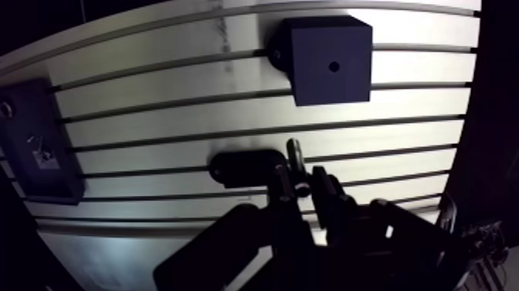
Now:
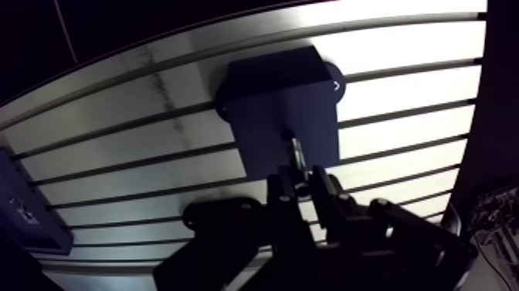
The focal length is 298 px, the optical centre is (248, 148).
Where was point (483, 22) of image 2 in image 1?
[478, 19]
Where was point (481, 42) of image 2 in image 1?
[476, 35]
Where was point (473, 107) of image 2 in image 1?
[468, 91]
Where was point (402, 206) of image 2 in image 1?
[407, 180]
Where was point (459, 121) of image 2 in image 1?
[457, 103]
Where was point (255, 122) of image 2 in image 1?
[312, 51]
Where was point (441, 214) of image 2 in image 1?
[439, 197]
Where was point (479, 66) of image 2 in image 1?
[475, 55]
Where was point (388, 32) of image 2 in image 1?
[406, 15]
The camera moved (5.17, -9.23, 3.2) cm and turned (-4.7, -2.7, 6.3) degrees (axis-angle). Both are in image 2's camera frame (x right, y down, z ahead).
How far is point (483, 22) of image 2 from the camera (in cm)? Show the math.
Same point in image 1: (478, 19)
Lens distortion: too large to triangulate
Depth by eye ≈ 20.6 cm
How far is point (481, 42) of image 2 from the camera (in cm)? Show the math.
Same point in image 1: (476, 35)
Lens distortion: too large to triangulate
Depth by eye ≈ 21.9 cm
